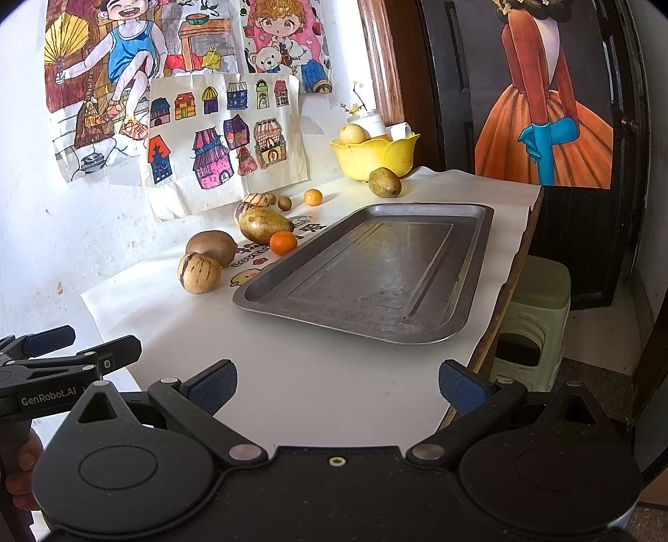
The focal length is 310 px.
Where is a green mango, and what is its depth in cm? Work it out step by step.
Location: (384, 182)
Endpoints: (368, 182), (401, 182)
Apparent size = 401 − 368 = 33 px
Actual size ≈ 5.8 cm
Depth = focal length × actual size / apparent size = 310 × 5.8 / 33 = 54.5 cm
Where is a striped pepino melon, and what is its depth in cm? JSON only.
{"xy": [199, 273], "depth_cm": 29.0}
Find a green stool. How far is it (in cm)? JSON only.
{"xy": [535, 309], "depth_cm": 63.7}
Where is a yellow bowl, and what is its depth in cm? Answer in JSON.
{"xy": [374, 155], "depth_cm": 59.8}
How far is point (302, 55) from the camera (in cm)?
56.9
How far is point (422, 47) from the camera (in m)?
0.695
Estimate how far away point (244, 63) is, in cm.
47.8
